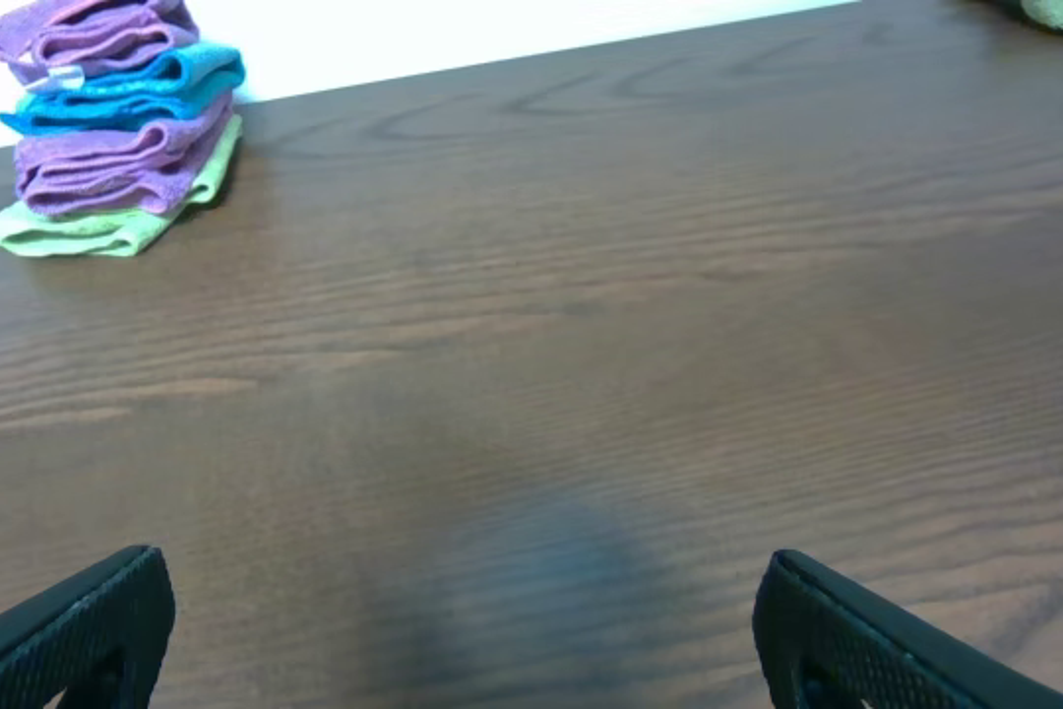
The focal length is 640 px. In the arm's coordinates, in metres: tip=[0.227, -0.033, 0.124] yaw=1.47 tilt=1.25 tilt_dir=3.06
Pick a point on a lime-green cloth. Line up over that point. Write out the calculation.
Lime-green cloth: pixel (119, 233)
Spot straight below the gripper: below the picture
Error right in the picture ≈ -0.221 m
Error up in the picture ≈ 0.294 m
Picture right, in the arm's axes = (cos(yaw), sin(yaw)) = (cos(1.47), sin(1.47)) = (0.101, 0.995)
Picture up, in the arm's axes = (-sin(yaw), cos(yaw)) = (-0.995, 0.101)
Move = error right × picture right + error up × picture up = -0.221 × (0.101, 0.995) + 0.294 × (-0.995, 0.101) = (-0.315, -0.190) m
Goal = tip + move = (0.227, -0.033) + (-0.315, -0.190) = (-0.088, -0.223) m
Length of the move = √((-0.315)² + (-0.190)²) = 0.368 m
Lined up before moving (within 0.02 m)? 0.368 ≥ 0.02, so no
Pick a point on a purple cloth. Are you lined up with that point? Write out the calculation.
Purple cloth: pixel (91, 170)
Spot straight below the gripper: below the picture
Error right in the picture ≈ -0.233 m
Error up in the picture ≈ 0.316 m
Picture right, in the arm's axes = (cos(yaw), sin(yaw)) = (cos(1.47), sin(1.47)) = (0.101, 0.995)
Picture up, in the arm's axes = (-sin(yaw), cos(yaw)) = (-0.995, 0.101)
Move = error right × picture right + error up × picture up = -0.233 × (0.101, 0.995) + 0.316 × (-0.995, 0.101) = (-0.338, -0.200) m
Goal = tip + move = (0.227, -0.033) + (-0.338, -0.200) = (-0.111, -0.233) m
Length of the move = √((-0.338)² + (-0.200)²) = 0.393 m
Lined up (within 0.02 m)? 0.393 ≥ 0.02, so no
